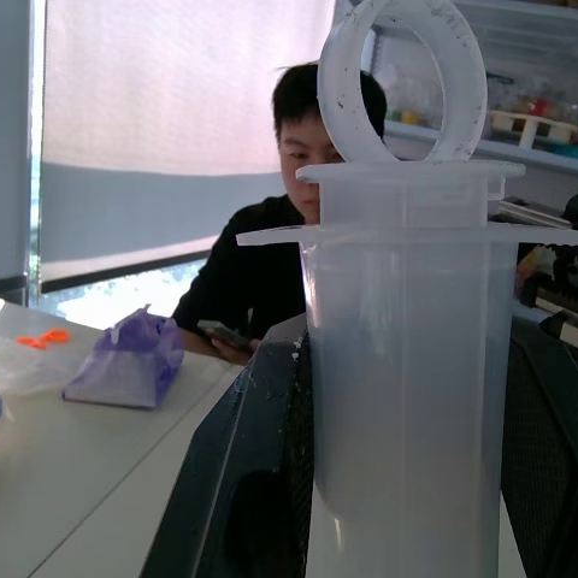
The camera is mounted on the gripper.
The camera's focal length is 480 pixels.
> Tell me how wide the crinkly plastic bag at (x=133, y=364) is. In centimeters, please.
9.6
